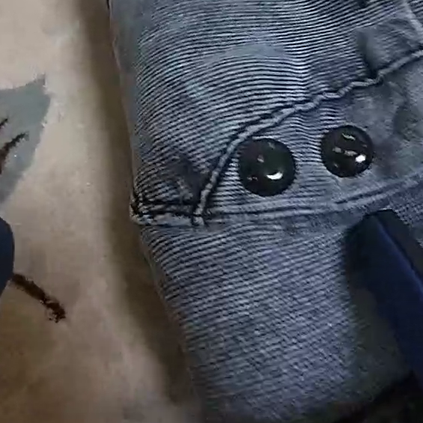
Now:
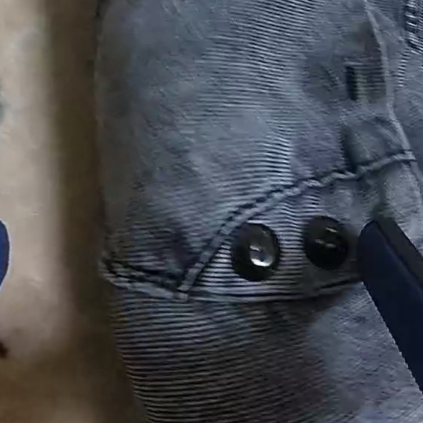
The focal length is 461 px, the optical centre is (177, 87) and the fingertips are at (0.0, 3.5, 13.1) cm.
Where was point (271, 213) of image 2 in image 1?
[280, 128]
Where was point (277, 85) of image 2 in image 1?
[276, 10]
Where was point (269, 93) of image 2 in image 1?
[268, 18]
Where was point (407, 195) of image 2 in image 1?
out of view
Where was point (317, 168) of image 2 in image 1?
[333, 81]
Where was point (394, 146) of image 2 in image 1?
[413, 44]
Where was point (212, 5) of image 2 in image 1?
out of view
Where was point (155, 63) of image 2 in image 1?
[146, 14]
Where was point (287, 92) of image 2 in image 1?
[290, 14]
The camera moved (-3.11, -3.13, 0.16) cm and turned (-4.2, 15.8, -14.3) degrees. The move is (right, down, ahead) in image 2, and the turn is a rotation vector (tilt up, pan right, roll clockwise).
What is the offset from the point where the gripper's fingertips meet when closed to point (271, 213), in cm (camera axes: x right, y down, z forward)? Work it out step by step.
In image 1: (280, 128)
Lens distortion: small
With the camera's turn undone = (280, 128) rotated by (4.2, -15.8, 14.3) degrees = (143, 102)
Disparity in x = 143 - 271 = -128 px
Pixels from centre = 143 - 177 = -34 px
Depth = (focal length × move right - pixels from centre × move ahead) / disparity = (461 × (-3.11) - (-34) × 0.16) / (-128) = (-1433.71 - (-5.44)) / (-128) = -1428.27 / (-128) = 11.2 cm
Right of the camera ≈ 2.4 cm
Down from the camera ≈ 3.2 cm
Offset = (right, down, depth) - fingertips = (2.4, 3.2, 11.2) - (0.0, 3.5, 13.1) = (2.4, -0.3, -1.9) cm
Between the fingers? maybe
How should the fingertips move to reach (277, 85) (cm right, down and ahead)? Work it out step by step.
In image 1: (276, 10)
Lens distortion: small
With the camera's turn undone = (276, 10) rotated by (4.2, -15.8, 14.3) degrees = (169, -12)
Disparity in x = 169 - 277 = -108 px
Pixels from centre = 169 - 177 = -8 px
Depth = (focal length × move right - pixels from centre × move ahead) / disparity = (461 × (-3.11) - (-8) × 0.16) / (-108) = (-1433.71 - (-1.28)) / (-108) = -1432.43 / (-108) = 13.3 cm
Right of the camera = (x - centre x) × depth / focal length = (277 - 177) × 13.3 / 461 = 2.9 cm
Down from the camera = (y - centre y) × depth / focal length = (85 - 87) × 13.3 / 461 = -0.1 cm
Offset = (right, down, depth) - fingertips = (2.9, -0.1, 13.3) - (0.0, 3.5, 13.1) = (2.9, -3.6, 0.2) cm
Between the fingers? no
